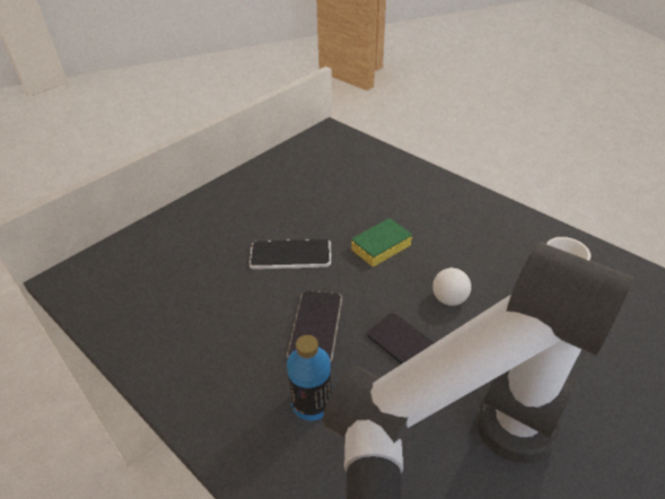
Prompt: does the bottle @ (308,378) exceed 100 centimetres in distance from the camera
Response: Nope

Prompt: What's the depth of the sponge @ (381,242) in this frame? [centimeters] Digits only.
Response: 105.8

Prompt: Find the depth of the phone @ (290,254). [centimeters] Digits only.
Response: 106.8

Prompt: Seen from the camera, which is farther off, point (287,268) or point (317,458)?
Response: point (287,268)

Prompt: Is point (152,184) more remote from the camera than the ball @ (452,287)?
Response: Yep

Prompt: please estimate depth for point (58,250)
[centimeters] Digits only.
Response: 106.0

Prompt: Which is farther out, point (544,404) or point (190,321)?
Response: point (190,321)

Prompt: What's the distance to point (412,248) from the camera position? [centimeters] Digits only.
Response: 108.7

